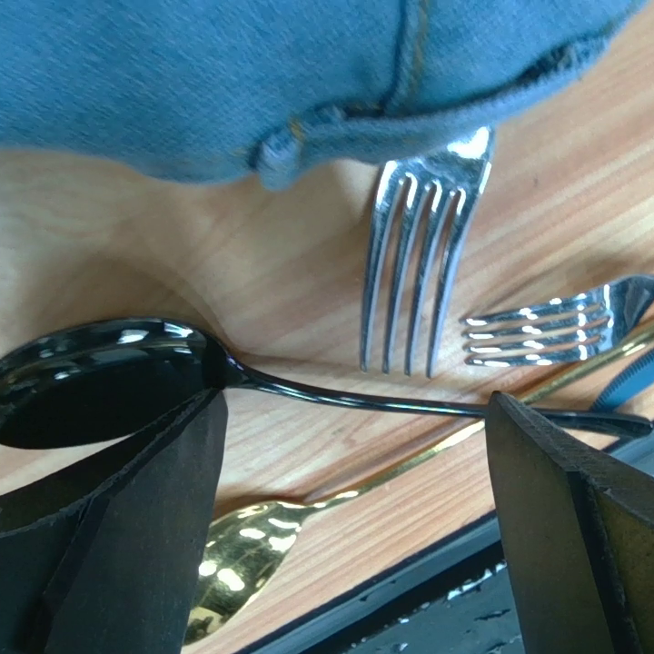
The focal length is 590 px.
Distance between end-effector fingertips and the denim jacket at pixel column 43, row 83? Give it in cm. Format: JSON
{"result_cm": 10.2}
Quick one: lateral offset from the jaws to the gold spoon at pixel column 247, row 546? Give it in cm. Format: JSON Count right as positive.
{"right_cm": -3.4}
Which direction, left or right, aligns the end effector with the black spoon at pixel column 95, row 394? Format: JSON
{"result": "left"}
